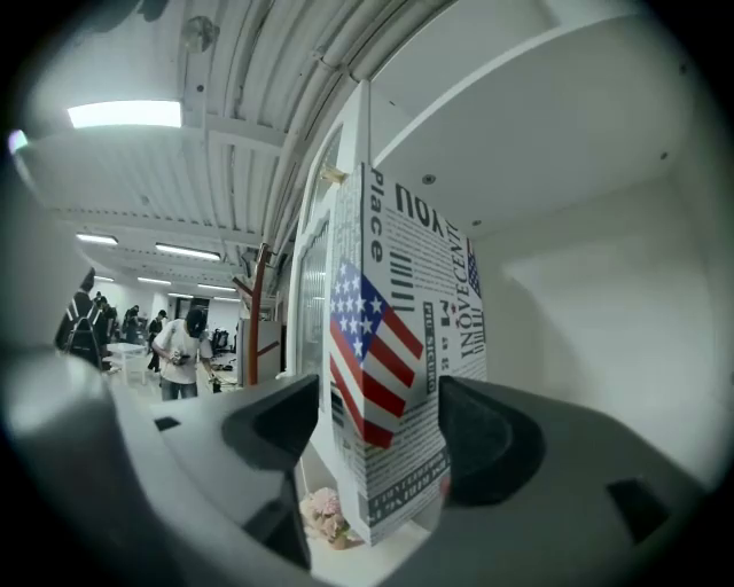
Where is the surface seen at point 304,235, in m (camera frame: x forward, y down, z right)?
(0.295, -0.105, -0.124)

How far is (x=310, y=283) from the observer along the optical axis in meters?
0.249

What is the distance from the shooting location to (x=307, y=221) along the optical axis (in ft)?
1.117

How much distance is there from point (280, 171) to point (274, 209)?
489 millimetres

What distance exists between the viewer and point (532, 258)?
20.4 centimetres

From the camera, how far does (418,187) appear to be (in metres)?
0.171

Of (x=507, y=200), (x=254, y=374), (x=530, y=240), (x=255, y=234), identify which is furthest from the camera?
(x=255, y=234)

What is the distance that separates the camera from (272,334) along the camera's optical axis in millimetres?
2019

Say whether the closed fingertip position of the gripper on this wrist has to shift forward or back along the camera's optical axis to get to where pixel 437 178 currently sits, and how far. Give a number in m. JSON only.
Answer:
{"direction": "forward", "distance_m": 0.051}

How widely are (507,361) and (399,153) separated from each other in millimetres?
313

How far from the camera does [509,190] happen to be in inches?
6.19

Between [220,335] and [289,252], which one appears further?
[220,335]

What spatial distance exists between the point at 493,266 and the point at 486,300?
0.194 feet

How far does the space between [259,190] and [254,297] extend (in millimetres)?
1823

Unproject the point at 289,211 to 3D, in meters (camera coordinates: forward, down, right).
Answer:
(1.473, -0.778, -0.793)

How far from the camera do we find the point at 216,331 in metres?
4.138

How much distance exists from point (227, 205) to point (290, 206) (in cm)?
120.6

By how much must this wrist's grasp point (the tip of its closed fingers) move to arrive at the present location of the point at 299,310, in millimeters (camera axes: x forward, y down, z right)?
(192, -22, -125)

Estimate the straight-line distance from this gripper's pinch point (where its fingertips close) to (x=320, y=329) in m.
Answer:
0.093

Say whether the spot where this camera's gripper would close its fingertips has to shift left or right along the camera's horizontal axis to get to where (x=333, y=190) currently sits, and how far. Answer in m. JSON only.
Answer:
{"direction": "left", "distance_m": 0.040}

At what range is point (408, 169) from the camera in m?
0.149

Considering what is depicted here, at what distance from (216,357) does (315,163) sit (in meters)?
6.293

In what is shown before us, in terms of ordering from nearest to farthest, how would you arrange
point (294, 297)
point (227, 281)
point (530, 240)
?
point (530, 240)
point (294, 297)
point (227, 281)

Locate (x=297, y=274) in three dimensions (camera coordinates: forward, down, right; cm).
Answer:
(32.1, -3.6, -14.6)

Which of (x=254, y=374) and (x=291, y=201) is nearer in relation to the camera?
(x=254, y=374)

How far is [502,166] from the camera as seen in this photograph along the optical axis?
128 millimetres

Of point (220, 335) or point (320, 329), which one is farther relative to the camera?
point (220, 335)
